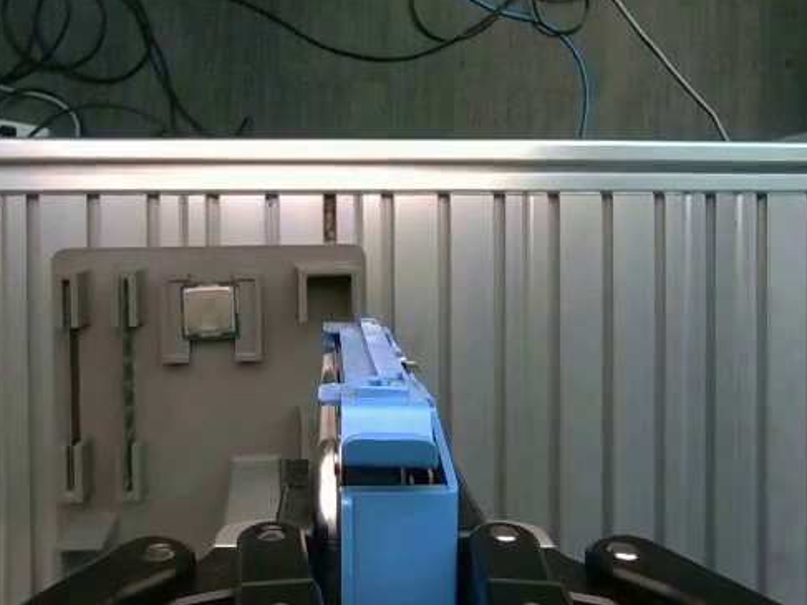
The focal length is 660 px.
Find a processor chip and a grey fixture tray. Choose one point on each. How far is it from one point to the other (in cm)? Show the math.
Processor chip: at (206, 314), depth ≈ 42.6 cm
Grey fixture tray: at (138, 401), depth ≈ 43.1 cm
Gap in the image plane ≈ 7.5 cm
Depth gap = 43.1 − 42.6 = 0.5 cm
Distance = √(gap in the image plane² + depth gap²) = √(7.5² + 0.5²) = 7.5 cm
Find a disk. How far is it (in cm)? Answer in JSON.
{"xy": [385, 473], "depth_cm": 12.0}
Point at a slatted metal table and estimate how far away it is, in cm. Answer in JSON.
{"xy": [635, 332], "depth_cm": 47.2}
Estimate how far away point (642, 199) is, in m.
0.472
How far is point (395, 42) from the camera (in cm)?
132.2
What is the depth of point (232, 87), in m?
1.290
